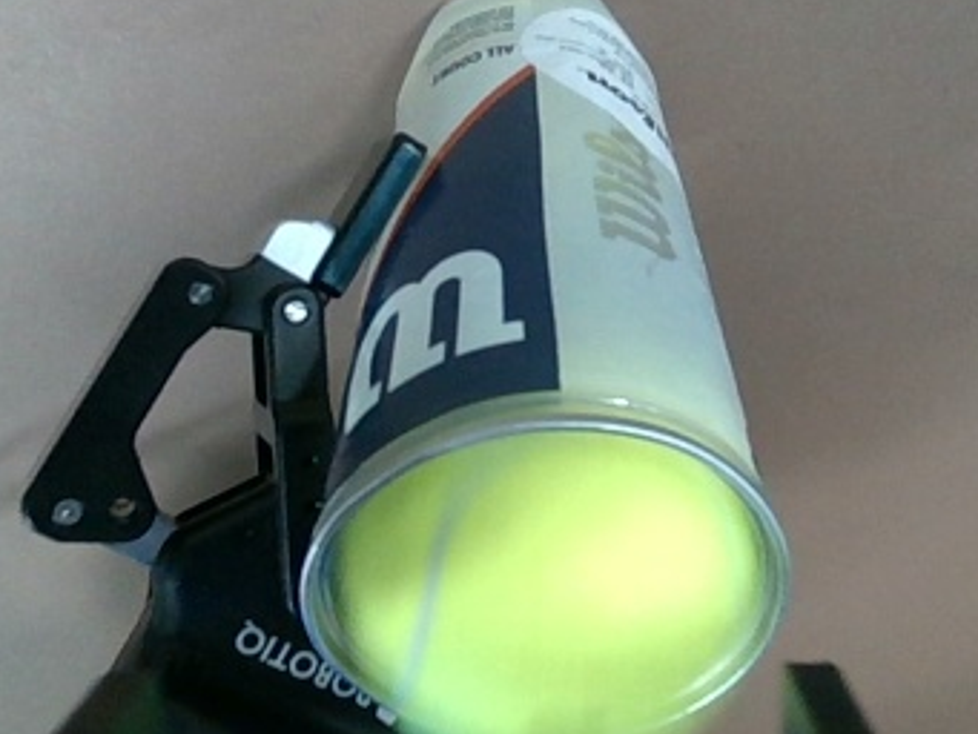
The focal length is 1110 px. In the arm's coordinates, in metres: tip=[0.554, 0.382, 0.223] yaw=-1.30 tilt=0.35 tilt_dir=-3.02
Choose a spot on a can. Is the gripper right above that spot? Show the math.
Can: pixel (552, 560)
Where the gripper would land: (476, 689)
Gap right in the picture: about 0.012 m
Gap up in the picture: about 0.027 m
Picture right, in the arm's axes = (cos(yaw), sin(yaw)) = (cos(-1.30), sin(-1.30)) = (0.267, -0.964)
Picture up, in the arm's axes = (-sin(yaw), cos(yaw)) = (0.964, 0.267)
Move = gap right * picture right + gap up * picture up = 0.012 * (0.267, -0.964) + 0.027 * (0.964, 0.267) = (0.029, -0.004) m
New position = tip + move = (0.554, 0.382) + (0.029, -0.004) = (0.583, 0.378) m
Length of the move = sqrt(0.029^2 + (-0.004)^2) = 0.029 m
Lined up (within 0.02 m)? 0.029 >= 0.02, so no
